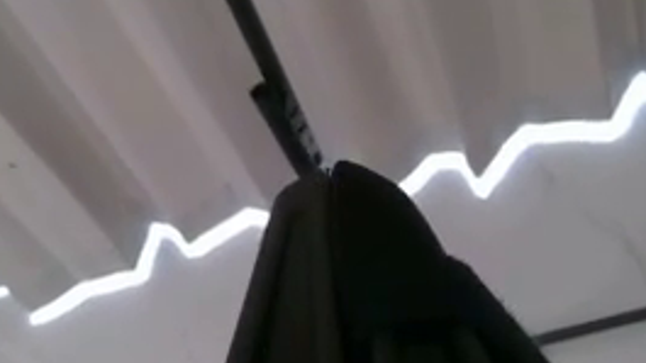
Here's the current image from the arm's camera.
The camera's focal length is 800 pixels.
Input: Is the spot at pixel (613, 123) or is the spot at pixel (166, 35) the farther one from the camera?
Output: Depth comparison of the spot at pixel (613, 123) and the spot at pixel (166, 35): the farther is the spot at pixel (613, 123).
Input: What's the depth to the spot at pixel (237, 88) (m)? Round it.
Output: The spot at pixel (237, 88) sits 1.4 m from the camera.
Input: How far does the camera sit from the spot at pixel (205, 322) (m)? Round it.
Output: In camera coordinates, the spot at pixel (205, 322) has a depth of 1.5 m.
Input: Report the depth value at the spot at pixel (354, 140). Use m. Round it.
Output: The photo places the spot at pixel (354, 140) at a depth of 1.5 m.
